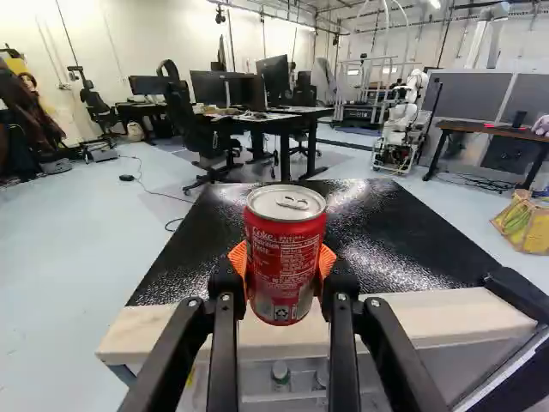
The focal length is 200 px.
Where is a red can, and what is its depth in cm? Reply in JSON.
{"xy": [285, 216], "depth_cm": 12.9}
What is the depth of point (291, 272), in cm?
14.5
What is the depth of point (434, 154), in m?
2.746
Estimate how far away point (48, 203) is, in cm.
216.2
